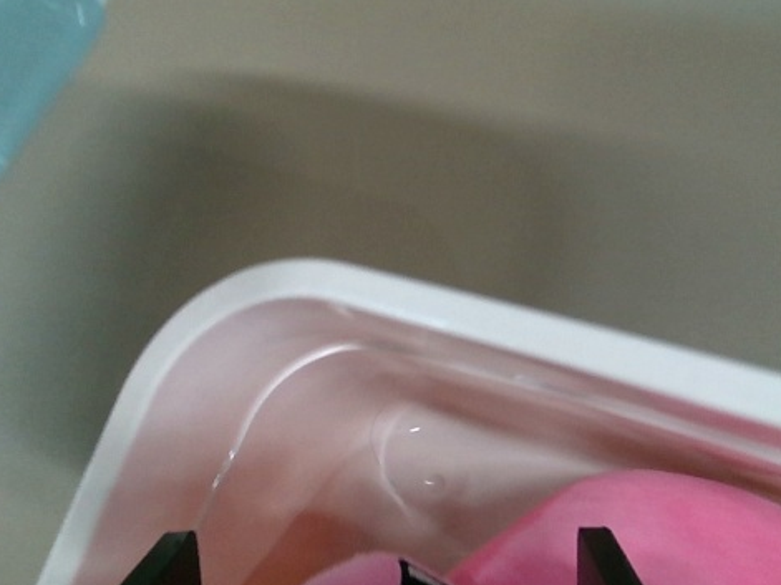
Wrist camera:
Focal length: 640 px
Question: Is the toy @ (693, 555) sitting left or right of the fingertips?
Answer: right

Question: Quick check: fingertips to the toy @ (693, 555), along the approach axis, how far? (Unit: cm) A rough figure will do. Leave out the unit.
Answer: 2

